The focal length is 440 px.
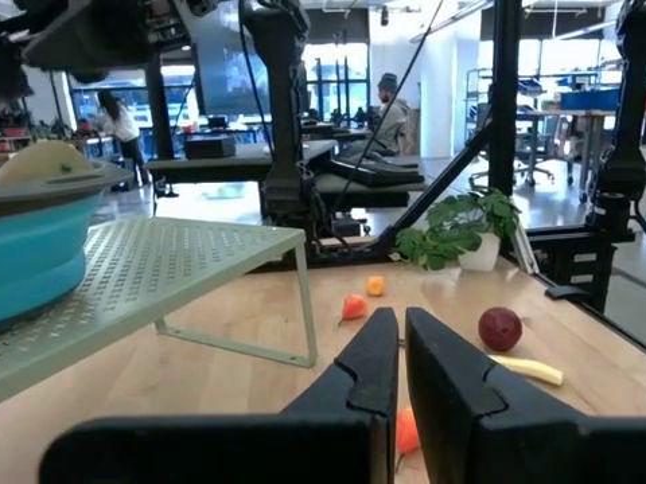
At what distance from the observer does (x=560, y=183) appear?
4358mm

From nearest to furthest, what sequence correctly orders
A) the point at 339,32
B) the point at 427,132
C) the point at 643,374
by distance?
the point at 643,374 < the point at 339,32 < the point at 427,132

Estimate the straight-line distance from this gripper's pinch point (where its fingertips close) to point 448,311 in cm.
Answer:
49.2

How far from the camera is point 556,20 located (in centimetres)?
457.7

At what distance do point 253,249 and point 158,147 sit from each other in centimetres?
105.4

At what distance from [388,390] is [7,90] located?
35.8 centimetres

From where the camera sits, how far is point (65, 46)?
0.270 metres

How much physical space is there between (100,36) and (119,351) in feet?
1.207

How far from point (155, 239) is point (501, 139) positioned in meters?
0.580

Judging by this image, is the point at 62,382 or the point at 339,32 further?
the point at 339,32

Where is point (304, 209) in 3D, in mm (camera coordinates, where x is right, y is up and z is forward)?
(-29, 56, 751)

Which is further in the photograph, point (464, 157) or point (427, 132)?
point (427, 132)

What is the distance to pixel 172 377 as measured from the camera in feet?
1.538

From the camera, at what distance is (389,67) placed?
15.449ft

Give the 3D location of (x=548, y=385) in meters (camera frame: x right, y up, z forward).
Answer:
(0.219, -0.139, 0.403)

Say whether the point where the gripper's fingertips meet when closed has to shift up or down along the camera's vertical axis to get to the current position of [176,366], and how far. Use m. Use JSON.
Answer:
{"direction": "down", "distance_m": 0.117}

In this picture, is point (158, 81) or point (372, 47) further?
point (372, 47)

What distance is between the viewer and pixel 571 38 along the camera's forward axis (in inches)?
179.42

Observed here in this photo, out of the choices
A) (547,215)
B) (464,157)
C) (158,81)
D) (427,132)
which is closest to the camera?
(464,157)

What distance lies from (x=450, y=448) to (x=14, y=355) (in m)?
0.233

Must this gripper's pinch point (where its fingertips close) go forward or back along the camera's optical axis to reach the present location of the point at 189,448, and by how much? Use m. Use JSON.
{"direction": "back", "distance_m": 0.072}

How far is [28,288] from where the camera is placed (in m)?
0.245

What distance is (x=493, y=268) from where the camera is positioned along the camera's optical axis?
693 mm

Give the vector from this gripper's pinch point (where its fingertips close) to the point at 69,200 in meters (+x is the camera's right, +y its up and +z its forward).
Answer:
(-0.152, 0.042, 0.132)

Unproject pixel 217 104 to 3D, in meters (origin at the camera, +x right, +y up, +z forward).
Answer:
(-0.270, 0.357, 1.154)

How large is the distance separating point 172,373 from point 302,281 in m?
0.178

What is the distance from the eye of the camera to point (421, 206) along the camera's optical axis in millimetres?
759
